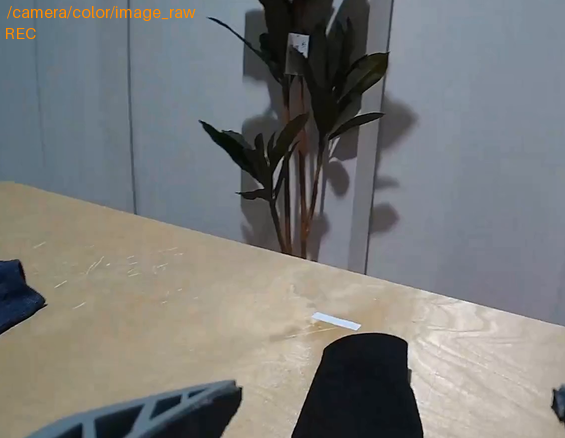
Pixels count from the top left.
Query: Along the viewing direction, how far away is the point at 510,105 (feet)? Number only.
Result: 5.2
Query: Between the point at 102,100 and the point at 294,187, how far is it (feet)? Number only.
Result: 3.6
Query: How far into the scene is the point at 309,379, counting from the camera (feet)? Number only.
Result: 1.1
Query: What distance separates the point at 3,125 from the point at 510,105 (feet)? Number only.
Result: 7.4
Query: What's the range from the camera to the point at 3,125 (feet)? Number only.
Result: 8.0
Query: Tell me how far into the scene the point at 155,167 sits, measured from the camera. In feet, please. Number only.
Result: 8.2
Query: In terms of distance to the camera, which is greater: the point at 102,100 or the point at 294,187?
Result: point at 102,100
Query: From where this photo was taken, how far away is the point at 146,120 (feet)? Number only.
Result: 8.1
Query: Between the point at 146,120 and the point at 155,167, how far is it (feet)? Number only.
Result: 0.7
